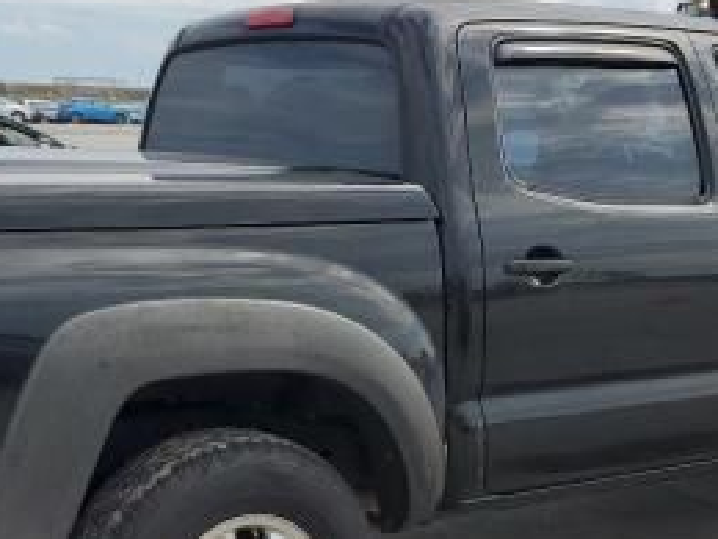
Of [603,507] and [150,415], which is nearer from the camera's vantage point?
[150,415]

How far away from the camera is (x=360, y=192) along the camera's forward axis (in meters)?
3.63

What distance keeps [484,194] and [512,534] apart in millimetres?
2077

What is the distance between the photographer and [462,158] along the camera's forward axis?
385cm

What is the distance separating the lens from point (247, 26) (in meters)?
4.67

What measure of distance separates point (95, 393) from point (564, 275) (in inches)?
54.9

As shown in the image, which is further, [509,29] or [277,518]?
[509,29]

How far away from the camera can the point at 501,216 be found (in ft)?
12.7

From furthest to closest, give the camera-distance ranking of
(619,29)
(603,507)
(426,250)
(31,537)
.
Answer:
(603,507) > (619,29) > (426,250) > (31,537)

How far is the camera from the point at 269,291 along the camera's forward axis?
341cm

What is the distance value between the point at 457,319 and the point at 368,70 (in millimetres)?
781

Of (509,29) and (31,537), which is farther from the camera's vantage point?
(509,29)

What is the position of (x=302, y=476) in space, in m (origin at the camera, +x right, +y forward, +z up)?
(-0.13, 3.45, -0.49)

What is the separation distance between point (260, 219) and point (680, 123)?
160 cm

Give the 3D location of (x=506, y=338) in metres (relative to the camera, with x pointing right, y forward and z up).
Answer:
(0.39, 3.86, -0.18)

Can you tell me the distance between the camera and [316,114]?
4259mm

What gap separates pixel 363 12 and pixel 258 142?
58cm

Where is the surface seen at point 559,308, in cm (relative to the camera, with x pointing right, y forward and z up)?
(54, 396, -10)

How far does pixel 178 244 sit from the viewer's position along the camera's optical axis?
130 inches

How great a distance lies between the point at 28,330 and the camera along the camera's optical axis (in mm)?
3087

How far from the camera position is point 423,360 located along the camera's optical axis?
3.67m

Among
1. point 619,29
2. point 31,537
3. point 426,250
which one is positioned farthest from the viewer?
point 619,29

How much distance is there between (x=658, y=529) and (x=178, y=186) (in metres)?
2.99
